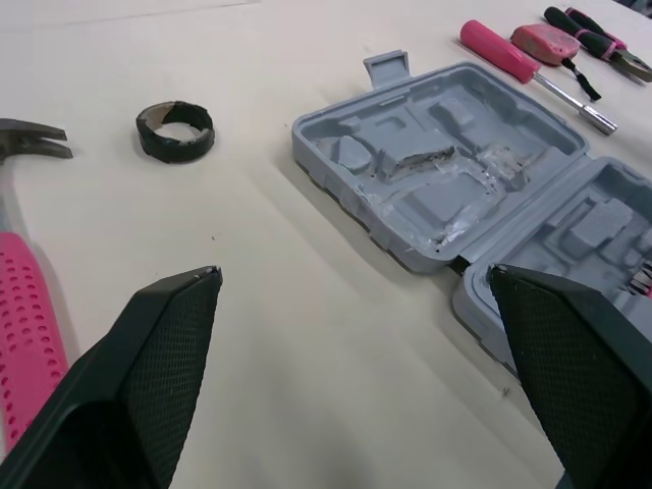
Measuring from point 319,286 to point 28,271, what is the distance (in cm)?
12.0

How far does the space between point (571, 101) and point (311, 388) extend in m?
0.36

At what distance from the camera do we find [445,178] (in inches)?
9.83

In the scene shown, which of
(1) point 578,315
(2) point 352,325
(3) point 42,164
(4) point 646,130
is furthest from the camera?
(4) point 646,130

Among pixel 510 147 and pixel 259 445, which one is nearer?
pixel 259 445

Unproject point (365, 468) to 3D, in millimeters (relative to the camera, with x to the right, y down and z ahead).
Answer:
(15, 83, 148)

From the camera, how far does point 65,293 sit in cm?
16.6

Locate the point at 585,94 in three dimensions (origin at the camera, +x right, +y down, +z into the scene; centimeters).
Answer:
(26.3, -15.3, 39.8)

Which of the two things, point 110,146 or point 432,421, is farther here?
point 110,146

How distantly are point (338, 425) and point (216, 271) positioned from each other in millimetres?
89

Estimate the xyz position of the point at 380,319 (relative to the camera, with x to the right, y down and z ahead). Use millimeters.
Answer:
(26, 34, 187)

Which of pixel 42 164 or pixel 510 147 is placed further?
pixel 510 147

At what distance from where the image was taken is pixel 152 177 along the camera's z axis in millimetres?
214

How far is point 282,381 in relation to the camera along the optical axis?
0.527ft

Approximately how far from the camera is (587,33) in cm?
47.1

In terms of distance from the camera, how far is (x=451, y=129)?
0.909ft

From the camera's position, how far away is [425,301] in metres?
0.20

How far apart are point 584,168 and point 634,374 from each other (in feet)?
0.85

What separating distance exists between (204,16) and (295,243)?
0.809 feet

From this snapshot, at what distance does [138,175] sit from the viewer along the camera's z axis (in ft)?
0.70

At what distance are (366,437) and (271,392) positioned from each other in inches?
1.60

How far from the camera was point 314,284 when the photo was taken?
191mm

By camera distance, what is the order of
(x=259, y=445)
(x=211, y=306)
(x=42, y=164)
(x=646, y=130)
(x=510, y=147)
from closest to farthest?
1. (x=211, y=306)
2. (x=259, y=445)
3. (x=42, y=164)
4. (x=510, y=147)
5. (x=646, y=130)
